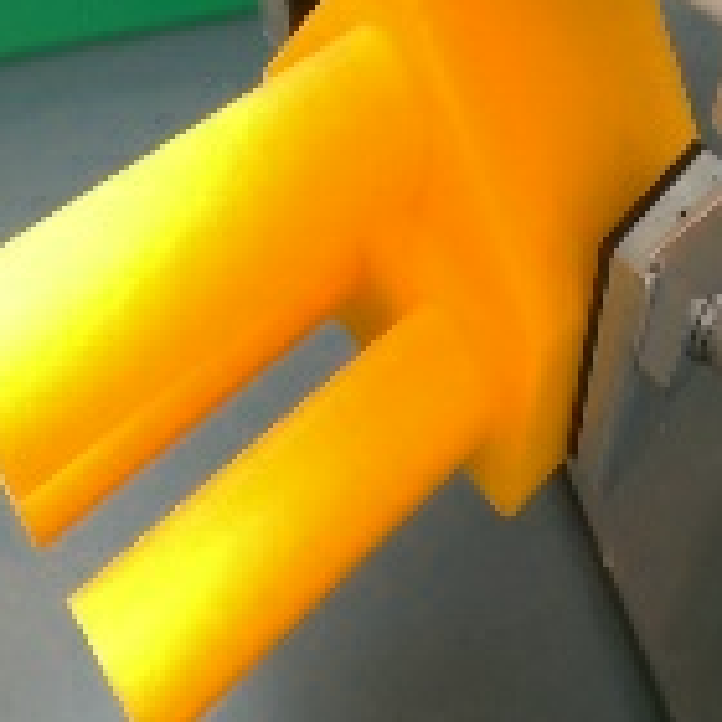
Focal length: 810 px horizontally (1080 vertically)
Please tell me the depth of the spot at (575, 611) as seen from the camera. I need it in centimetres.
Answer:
It's 23 centimetres away.
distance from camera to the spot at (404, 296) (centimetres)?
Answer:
It's about 14 centimetres away.
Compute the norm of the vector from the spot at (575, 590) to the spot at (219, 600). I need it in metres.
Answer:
Around 0.15 metres.
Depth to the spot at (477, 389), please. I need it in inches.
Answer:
That's 5 inches.
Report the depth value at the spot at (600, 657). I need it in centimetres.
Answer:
22 centimetres from the camera.
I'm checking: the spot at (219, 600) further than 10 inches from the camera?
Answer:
No
